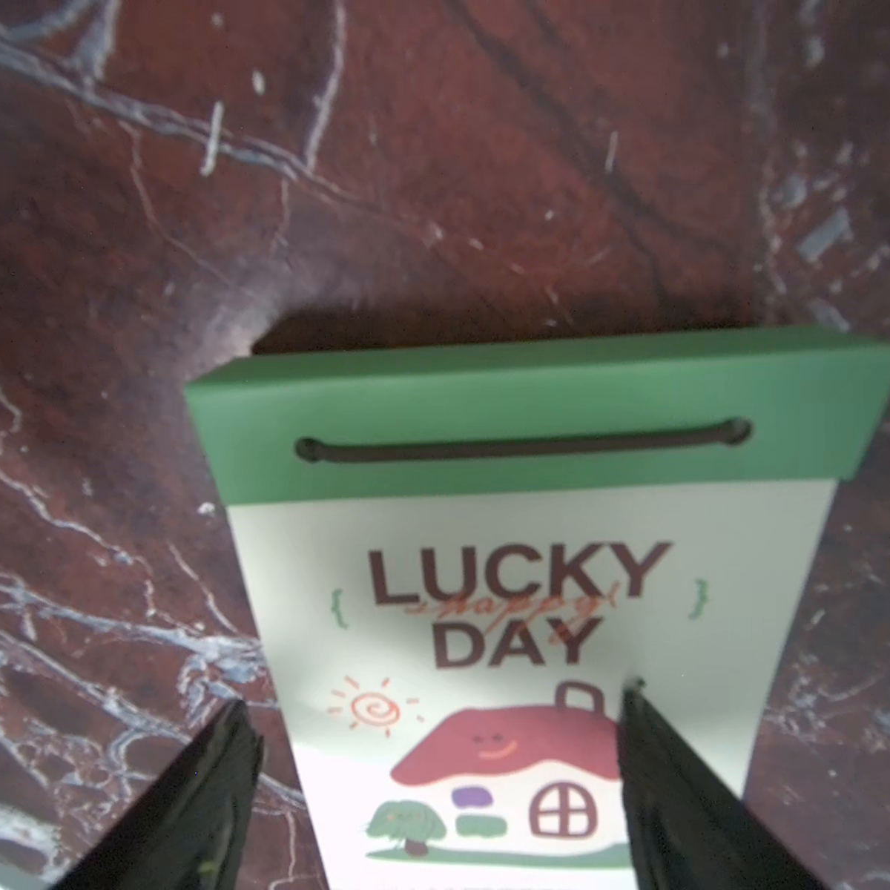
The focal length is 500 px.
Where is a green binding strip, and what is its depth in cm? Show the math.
Position in the image: (807, 381)
Edge pixels: (198, 430), (888, 399)
Size in the image = √((888 - 198)² + (430 - 399)²) = 691 px
Real size ≈ 9.2 cm
Distance from the camera = focal length × real size / size in the image = 500 × 9.2 / 691 = 6.7 cm
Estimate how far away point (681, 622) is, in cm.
8.5
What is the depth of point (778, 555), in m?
0.078
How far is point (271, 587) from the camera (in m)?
0.085
